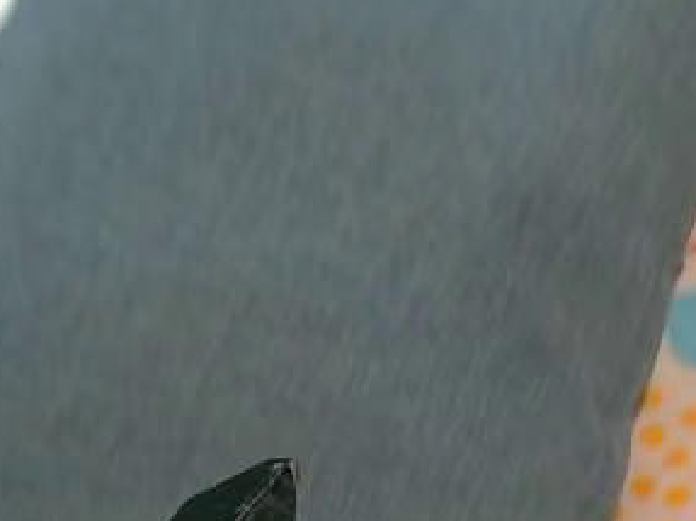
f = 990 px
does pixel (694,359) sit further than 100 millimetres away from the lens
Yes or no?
yes
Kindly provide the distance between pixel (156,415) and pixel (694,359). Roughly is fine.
Somewhere around 153 millimetres.
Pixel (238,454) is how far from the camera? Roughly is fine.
199 millimetres from the camera.
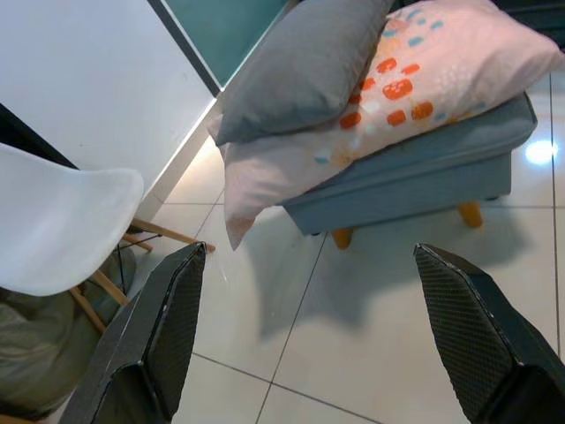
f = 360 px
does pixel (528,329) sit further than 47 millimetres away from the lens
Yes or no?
yes
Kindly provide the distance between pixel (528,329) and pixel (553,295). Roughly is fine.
Somewhere around 882 millimetres.
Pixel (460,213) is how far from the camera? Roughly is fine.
930 millimetres from the camera.
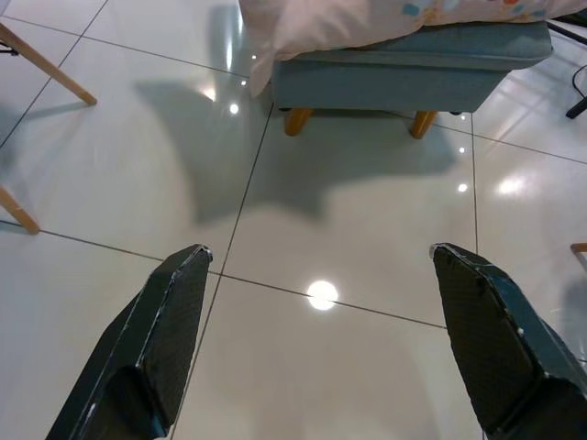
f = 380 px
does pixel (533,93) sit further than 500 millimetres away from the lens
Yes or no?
yes
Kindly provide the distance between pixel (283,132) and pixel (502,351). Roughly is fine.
Somewhere around 991 millimetres.
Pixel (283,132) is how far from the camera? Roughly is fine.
1027 millimetres from the camera.
